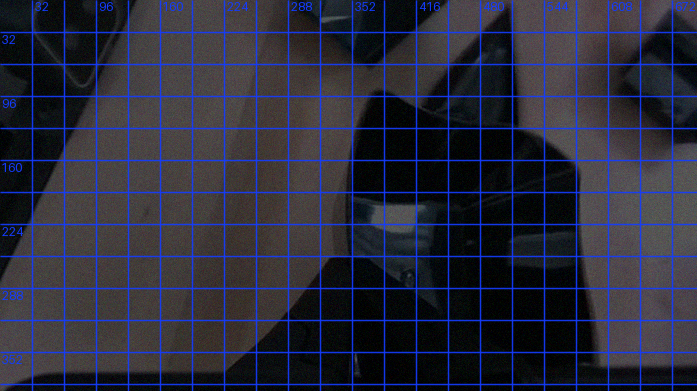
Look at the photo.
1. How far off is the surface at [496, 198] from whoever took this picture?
15.3 cm
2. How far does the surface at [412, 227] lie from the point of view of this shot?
15.3 cm
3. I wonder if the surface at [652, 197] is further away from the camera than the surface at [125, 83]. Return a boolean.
true
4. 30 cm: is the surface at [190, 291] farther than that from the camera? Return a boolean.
false
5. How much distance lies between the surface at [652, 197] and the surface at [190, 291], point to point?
23.0 cm
